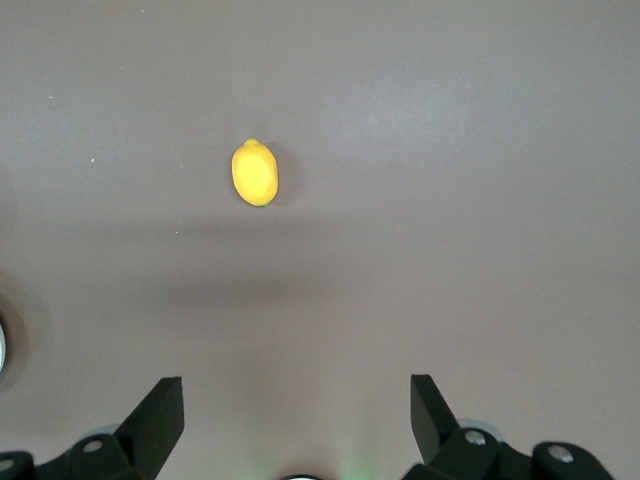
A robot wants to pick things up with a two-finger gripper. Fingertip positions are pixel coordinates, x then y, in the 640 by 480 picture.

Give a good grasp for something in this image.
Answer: [[229, 176], [285, 169]]

